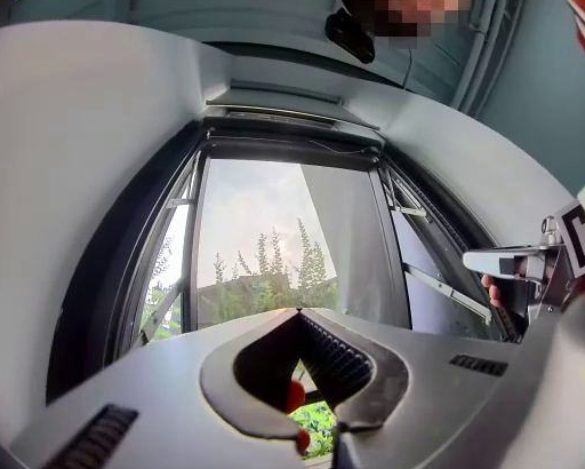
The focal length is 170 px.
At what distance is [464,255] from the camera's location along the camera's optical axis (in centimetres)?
31.4

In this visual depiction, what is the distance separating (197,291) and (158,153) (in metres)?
0.344

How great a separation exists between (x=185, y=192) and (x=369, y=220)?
626 millimetres

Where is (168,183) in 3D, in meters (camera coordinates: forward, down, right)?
(0.284, -0.092, -0.235)

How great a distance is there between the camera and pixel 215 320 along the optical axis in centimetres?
42.1

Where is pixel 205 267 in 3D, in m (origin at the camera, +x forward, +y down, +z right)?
(0.454, 0.091, -0.241)

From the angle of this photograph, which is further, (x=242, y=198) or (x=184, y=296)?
(x=242, y=198)

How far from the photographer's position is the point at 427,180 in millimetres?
452

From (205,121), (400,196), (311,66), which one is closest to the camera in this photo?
(205,121)

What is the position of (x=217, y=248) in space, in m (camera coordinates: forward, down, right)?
(0.477, 0.042, -0.213)

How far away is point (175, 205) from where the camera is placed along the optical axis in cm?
36.7

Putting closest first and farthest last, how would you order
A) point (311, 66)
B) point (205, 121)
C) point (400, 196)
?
point (205, 121) < point (400, 196) < point (311, 66)

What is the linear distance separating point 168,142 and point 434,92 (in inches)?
86.95

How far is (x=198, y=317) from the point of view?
0.410 meters

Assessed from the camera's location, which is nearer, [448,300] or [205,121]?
[448,300]

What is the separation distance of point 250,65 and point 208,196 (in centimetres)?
97.5

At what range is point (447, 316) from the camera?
389 millimetres

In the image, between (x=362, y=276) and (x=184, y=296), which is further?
(x=362, y=276)

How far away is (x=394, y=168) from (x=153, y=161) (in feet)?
2.316

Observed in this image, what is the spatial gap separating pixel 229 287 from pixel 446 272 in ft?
2.039

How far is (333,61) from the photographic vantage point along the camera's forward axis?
0.901 meters

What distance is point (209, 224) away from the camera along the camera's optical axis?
49.0cm

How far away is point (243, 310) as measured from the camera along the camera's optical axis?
449mm
